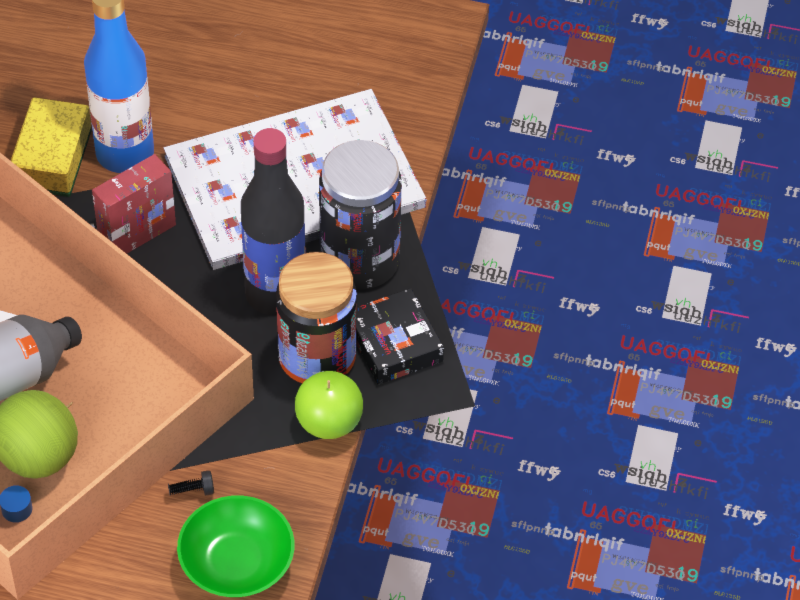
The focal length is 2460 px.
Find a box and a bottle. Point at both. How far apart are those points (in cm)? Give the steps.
Box: at (135, 204), depth ≈ 239.4 cm
Bottle: at (117, 91), depth ≈ 240.1 cm
Offset across the image ≈ 11.2 cm
Depth offset = 240.1 - 239.4 = 0.7 cm
Distance = √(offset across the image² + depth offset²) = √(11.2² + 0.7²) = 11.2 cm
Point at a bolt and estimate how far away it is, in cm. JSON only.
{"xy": [194, 485], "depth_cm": 226.8}
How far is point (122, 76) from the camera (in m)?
2.389
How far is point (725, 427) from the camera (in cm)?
310.7
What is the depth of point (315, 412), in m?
2.277
